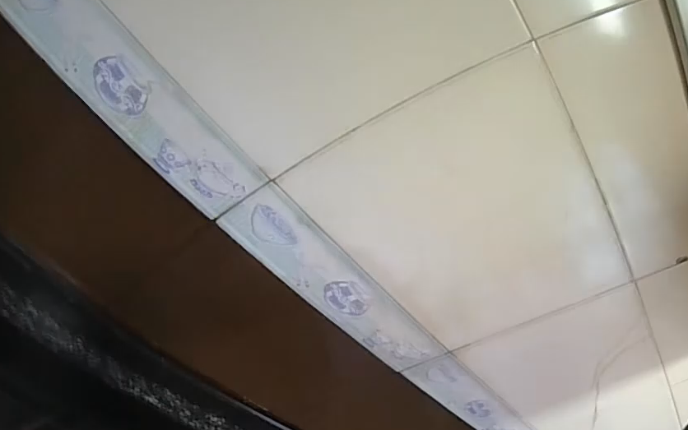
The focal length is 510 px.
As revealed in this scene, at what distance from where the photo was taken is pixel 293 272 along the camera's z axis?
53.8cm

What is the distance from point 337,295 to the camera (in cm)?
55.6

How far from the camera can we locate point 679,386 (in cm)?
67.4

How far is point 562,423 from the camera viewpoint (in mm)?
762

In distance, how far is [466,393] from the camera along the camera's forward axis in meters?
0.689

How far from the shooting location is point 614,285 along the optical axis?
0.528m

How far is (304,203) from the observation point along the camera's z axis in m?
0.473
